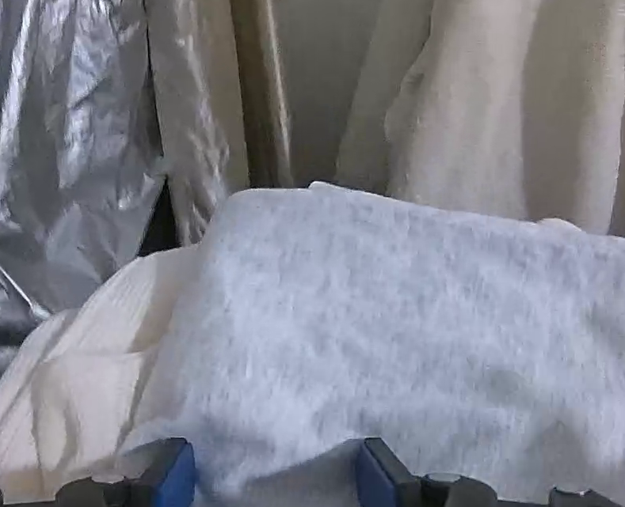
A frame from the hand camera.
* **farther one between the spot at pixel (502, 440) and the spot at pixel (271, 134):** spot at pixel (271, 134)
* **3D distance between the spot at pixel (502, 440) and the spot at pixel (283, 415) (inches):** 2.1
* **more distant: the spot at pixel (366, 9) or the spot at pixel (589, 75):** spot at pixel (366, 9)
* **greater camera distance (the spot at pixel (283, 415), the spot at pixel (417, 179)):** spot at pixel (417, 179)
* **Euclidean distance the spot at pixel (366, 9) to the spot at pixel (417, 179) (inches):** 14.9
